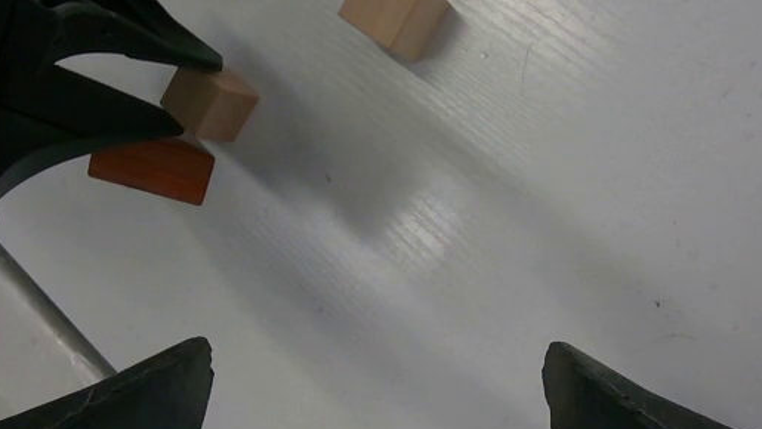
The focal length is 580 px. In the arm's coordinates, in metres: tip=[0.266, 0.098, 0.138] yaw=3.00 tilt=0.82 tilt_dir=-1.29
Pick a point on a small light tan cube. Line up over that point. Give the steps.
Small light tan cube: pixel (212, 105)
Going straight down, the gripper lands at: (499, 285)
Gap right in the picture ≈ -0.134 m
Gap up in the picture ≈ 0.083 m
Picture right, in the arm's axes = (cos(yaw), sin(yaw)) = (cos(3.00), sin(3.00)) = (-0.990, 0.141)
Picture up, in the arm's axes = (-sin(yaw), cos(yaw)) = (-0.141, -0.990)
Move = gap right × picture right + gap up × picture up = -0.134 × (-0.990, 0.141) + 0.083 × (-0.141, -0.990) = (0.121, -0.101) m
Target = tip + move = (0.266, 0.098) + (0.121, -0.101) = (0.387, -0.003) m
Distance to move = √(0.121² + (-0.101)²) = 0.158 m
Lined up already (within 0.02 m)? 0.158 ≥ 0.02, so no
